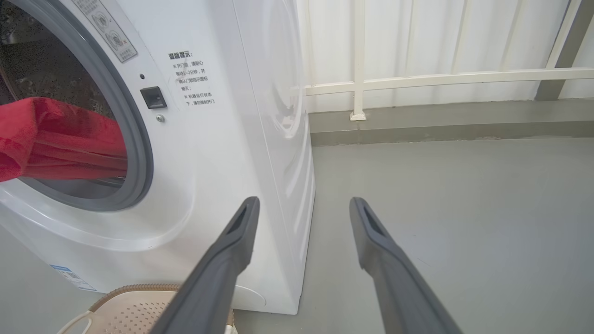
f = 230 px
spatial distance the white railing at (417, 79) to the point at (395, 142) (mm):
268
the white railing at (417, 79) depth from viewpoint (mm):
904
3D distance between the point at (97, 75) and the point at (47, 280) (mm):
767
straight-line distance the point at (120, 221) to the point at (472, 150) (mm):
1103
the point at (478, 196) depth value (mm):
655
